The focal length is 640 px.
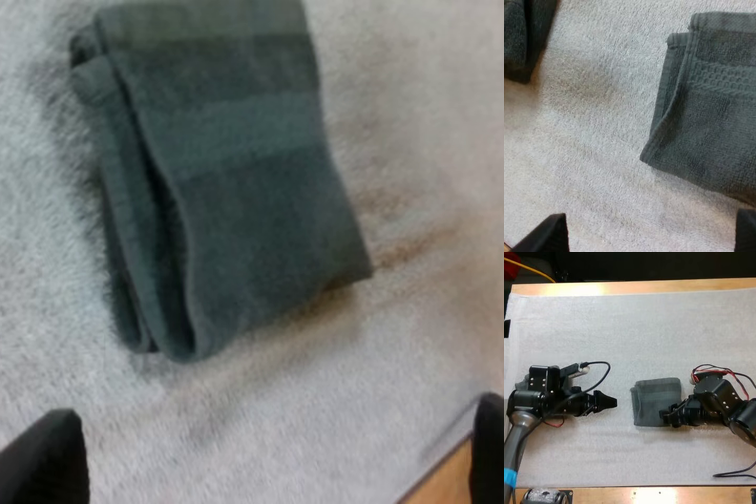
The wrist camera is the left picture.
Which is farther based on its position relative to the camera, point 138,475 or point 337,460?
point 337,460

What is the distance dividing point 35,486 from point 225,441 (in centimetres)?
21.9

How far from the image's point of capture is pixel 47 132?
0.753 ft

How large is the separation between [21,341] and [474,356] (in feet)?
1.223

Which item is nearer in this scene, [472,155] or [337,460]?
[337,460]

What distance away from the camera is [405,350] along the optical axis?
0.410m

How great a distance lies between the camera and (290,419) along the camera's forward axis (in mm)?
322

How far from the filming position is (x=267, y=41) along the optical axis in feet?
1.027

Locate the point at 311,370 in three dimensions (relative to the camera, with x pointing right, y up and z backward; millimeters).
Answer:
(32, -63, -337)

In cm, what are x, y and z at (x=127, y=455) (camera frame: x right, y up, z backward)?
(-4.8, -7.9, -24.8)

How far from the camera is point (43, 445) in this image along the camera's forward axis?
0.082m

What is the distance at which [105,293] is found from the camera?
0.244 meters

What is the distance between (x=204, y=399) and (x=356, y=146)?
176 millimetres

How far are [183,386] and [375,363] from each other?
153mm

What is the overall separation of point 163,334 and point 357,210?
0.161 meters

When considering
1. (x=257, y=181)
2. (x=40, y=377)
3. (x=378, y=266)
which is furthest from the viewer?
(x=378, y=266)

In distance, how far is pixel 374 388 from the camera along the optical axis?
382 mm

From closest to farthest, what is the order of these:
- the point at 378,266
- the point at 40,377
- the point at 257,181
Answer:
1. the point at 40,377
2. the point at 257,181
3. the point at 378,266

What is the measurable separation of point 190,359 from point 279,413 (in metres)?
0.073

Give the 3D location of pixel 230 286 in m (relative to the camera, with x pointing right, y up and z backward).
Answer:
(-0.010, -0.015, -0.286)

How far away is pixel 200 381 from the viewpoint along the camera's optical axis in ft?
0.909

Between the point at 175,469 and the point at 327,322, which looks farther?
the point at 327,322

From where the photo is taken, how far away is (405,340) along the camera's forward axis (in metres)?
0.410
